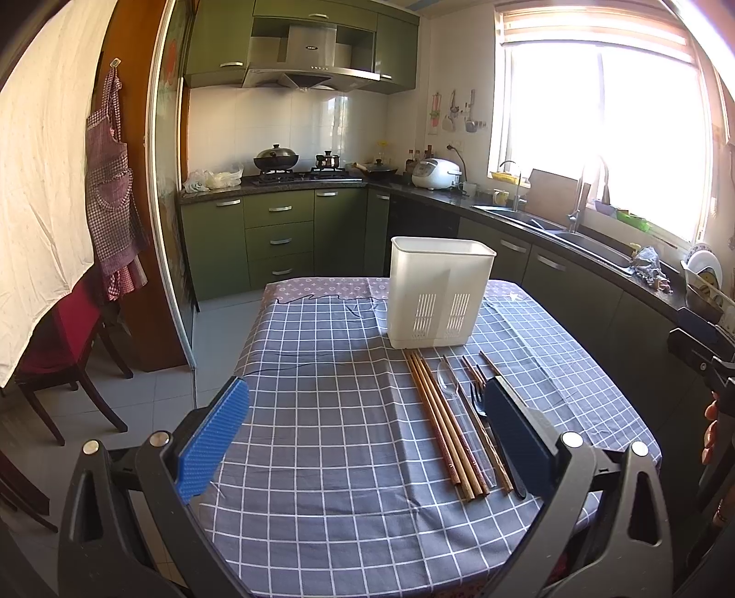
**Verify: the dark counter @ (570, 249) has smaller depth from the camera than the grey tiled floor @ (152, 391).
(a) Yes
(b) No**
a

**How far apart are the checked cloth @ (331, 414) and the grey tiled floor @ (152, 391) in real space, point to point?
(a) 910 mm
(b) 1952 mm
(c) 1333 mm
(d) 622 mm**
c

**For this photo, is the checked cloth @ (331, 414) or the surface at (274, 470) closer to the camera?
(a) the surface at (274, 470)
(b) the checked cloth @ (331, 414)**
a

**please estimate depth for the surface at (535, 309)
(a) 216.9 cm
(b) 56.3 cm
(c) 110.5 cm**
b

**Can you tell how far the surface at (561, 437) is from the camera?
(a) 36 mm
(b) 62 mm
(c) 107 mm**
b

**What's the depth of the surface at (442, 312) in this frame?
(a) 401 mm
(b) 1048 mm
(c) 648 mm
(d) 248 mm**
a

